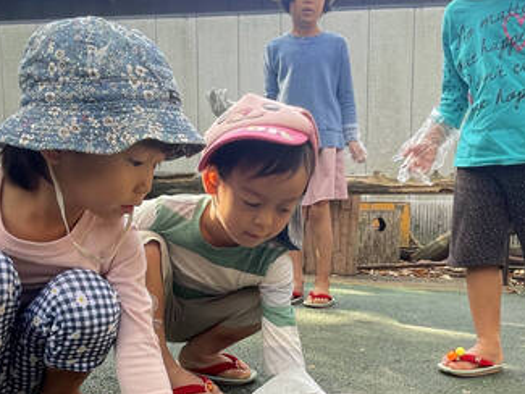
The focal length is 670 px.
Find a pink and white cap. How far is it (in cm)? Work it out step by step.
Position in the image: (259, 126)
Endpoints: (205, 131), (314, 121)
Apparent size = sqrt((314 - 205)**2 + (131 - 121)**2) = 109 px
True size ~ 14.4 cm
Depth = focal length * true size / apparent size = 670 * 14.4 / 109 = 88.5 cm
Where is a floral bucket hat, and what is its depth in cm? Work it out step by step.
Position in the image: (96, 92)
Endpoints: (21, 84), (181, 104)
Apparent size = sqrt((181 - 21)**2 + (104 - 84)**2) = 161 px
True size ~ 17.8 cm
Depth = focal length * true size / apparent size = 670 * 17.8 / 161 = 74.1 cm
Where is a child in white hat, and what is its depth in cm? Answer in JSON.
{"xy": [322, 96], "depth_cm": 194.7}
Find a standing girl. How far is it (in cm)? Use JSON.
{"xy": [509, 102], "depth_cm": 122.8}
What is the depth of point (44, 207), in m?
0.820
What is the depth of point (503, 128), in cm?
122.6
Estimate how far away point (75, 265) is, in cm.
84.8
